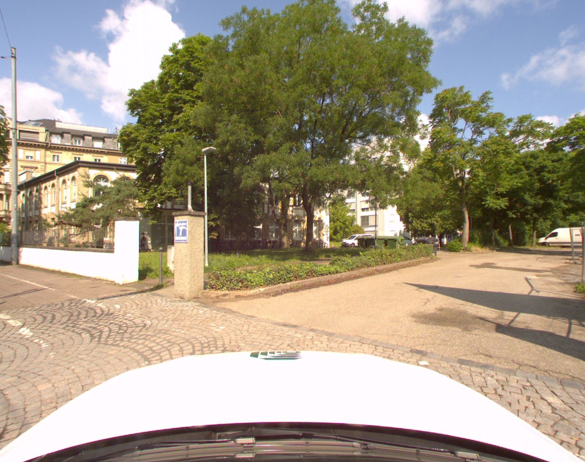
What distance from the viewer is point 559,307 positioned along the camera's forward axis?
6778 mm

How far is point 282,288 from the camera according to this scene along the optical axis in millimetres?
8059

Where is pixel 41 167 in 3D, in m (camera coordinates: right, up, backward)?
(-39.03, 9.68, -45.45)

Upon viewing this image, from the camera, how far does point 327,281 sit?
951 centimetres

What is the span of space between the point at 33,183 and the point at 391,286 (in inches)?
1658

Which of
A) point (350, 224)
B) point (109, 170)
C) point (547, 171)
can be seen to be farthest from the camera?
point (350, 224)

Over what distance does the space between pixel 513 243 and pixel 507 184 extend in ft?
48.2

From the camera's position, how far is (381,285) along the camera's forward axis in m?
9.19

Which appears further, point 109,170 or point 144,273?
point 109,170

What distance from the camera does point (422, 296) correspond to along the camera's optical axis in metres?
7.62

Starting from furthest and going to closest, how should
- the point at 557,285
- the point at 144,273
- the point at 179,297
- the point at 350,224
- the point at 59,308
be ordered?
the point at 350,224
the point at 557,285
the point at 144,273
the point at 179,297
the point at 59,308

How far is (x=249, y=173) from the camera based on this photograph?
1308 cm

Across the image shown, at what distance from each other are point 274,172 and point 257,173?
737 mm

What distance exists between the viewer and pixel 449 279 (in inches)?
434

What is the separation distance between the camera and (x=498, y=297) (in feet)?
25.6

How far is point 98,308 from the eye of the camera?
19.4ft

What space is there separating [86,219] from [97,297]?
16.4 m

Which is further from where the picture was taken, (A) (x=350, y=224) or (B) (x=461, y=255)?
(A) (x=350, y=224)

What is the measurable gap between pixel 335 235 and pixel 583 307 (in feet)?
152

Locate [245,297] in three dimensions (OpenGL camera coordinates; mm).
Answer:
(-1103, -1507, -7009)

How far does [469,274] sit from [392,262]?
341 cm

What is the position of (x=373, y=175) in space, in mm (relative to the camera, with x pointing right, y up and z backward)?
(3711, 2538, -14753)
